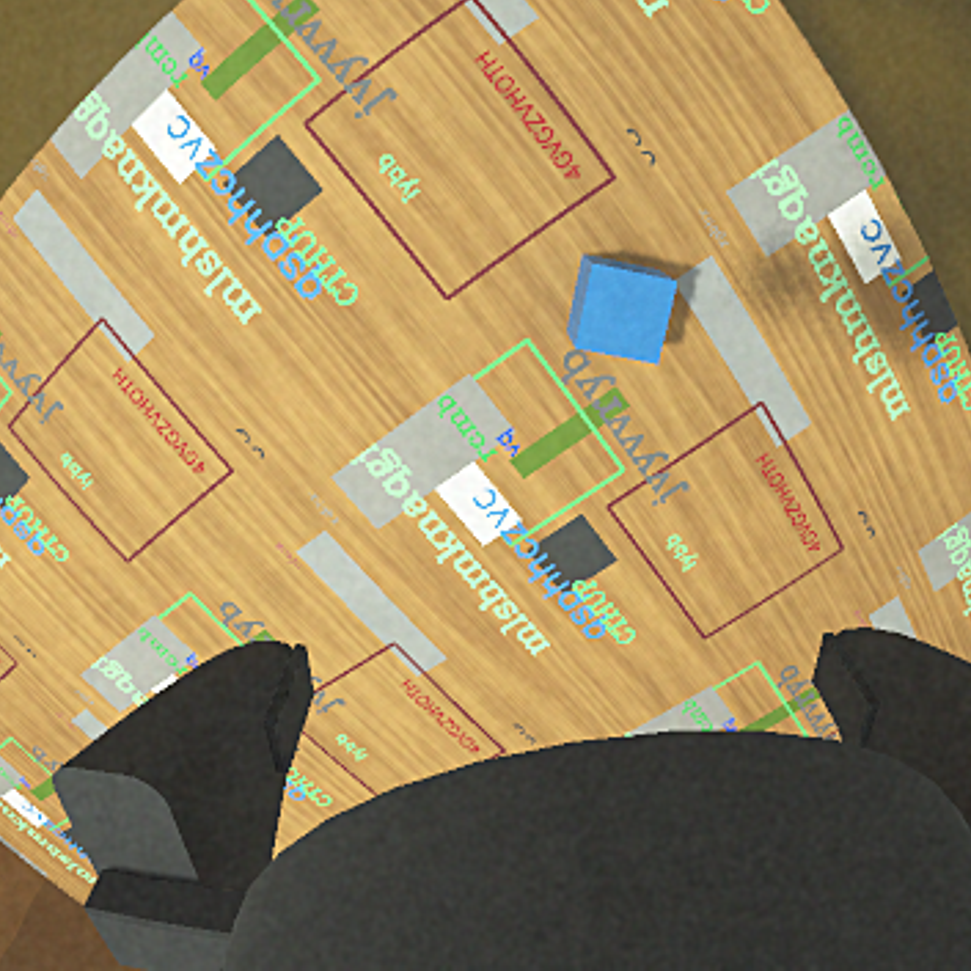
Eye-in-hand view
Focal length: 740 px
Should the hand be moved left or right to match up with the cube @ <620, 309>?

right

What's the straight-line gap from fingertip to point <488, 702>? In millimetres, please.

399mm

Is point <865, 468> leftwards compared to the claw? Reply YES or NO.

NO

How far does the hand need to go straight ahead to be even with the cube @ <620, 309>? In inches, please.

10.2in

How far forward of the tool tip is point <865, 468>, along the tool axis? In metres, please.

0.302m

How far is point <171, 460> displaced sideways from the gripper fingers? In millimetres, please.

201mm left

